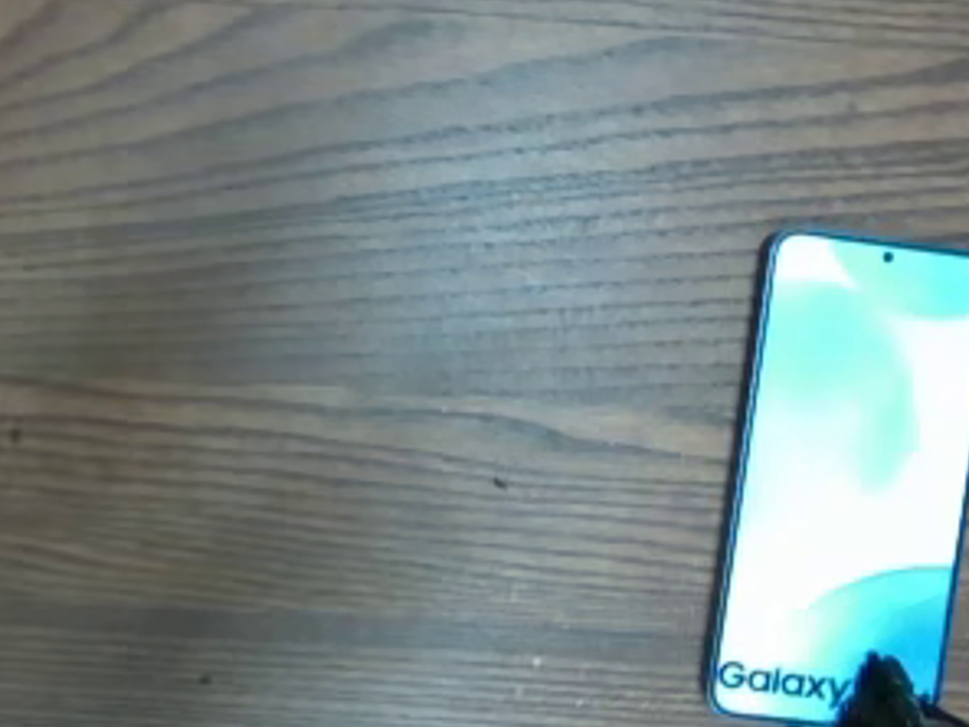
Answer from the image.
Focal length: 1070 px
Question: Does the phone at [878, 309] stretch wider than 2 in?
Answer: Yes

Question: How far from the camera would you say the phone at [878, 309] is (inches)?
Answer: 13.3

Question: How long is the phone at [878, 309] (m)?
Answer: 0.156

